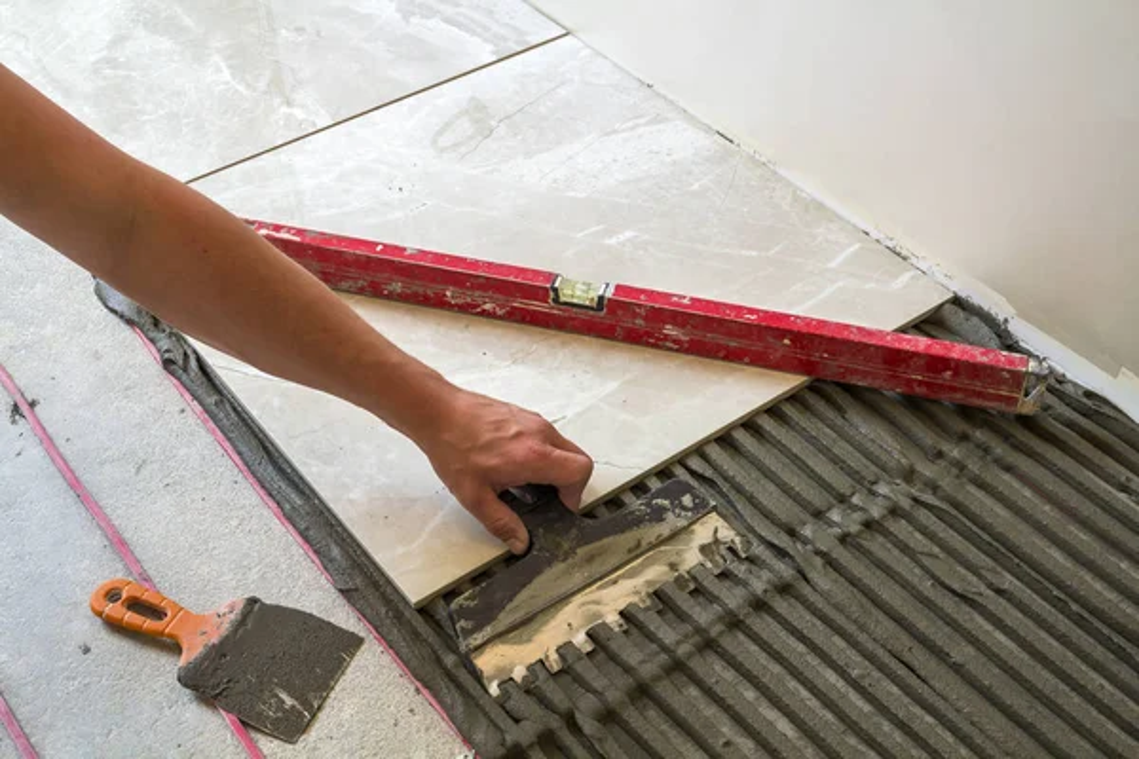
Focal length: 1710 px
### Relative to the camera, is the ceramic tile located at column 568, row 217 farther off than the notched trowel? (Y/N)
Y

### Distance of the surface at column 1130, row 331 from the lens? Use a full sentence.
The camera sees the surface at column 1130, row 331 at a depth of 1.76 m.

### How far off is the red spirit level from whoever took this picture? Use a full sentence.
From where the picture was taken, the red spirit level is about 1.82 m away.

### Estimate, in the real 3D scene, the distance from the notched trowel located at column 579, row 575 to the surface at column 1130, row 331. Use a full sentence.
The straight-line distance between the notched trowel located at column 579, row 575 and the surface at column 1130, row 331 is 0.63 m.

